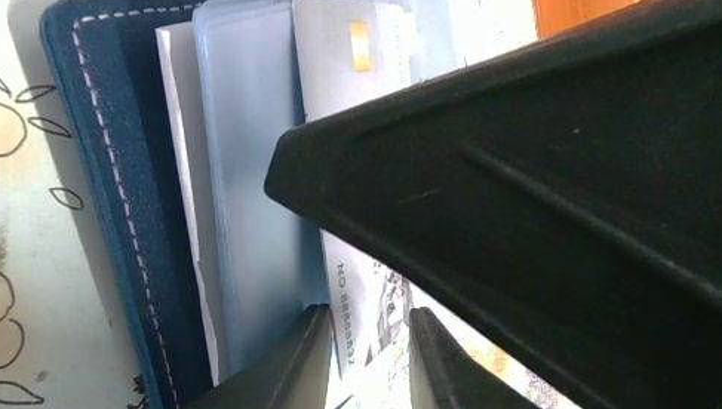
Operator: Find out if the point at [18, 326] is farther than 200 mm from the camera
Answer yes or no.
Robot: No
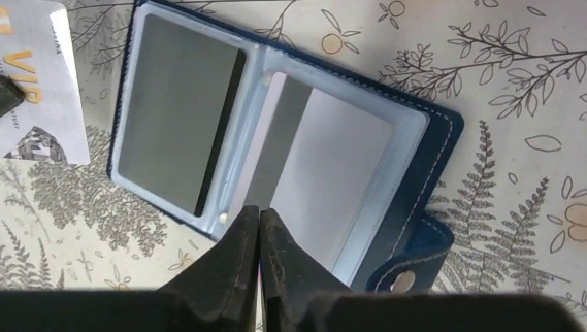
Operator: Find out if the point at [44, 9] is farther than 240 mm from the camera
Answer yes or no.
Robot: No
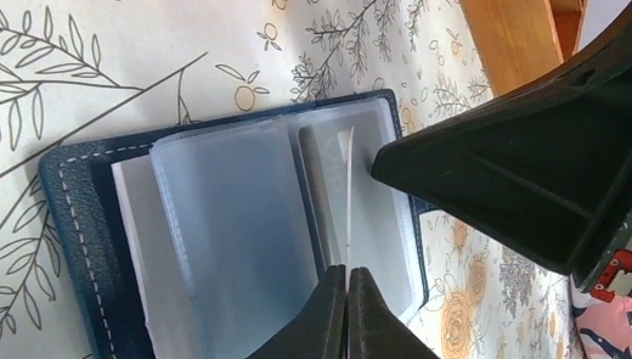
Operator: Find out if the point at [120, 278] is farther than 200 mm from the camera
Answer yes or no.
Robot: No
